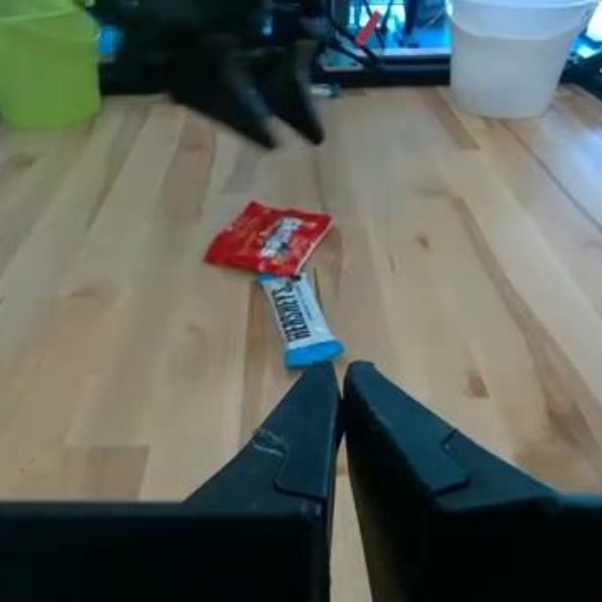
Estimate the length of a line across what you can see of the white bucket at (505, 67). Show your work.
True size ~ 12.0 cm
Edge pixels: (450, 68), (562, 71)
Size in pixels = sqrt((562 - 450)**2 + (71 - 68)**2) = 112 px
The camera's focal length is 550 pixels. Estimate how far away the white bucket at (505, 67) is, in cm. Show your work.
Distance from the camera = focal length * true size / size in pixels = 550 * 12.0 / 112 = 58.9 cm
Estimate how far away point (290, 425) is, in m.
0.08
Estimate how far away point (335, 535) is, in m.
0.24
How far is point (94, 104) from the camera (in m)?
0.65
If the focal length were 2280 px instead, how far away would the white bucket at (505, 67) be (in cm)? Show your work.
Distance from the camera = focal length * true size / size in pixels = 2280 * 12.0 / 112 = 244.3 cm
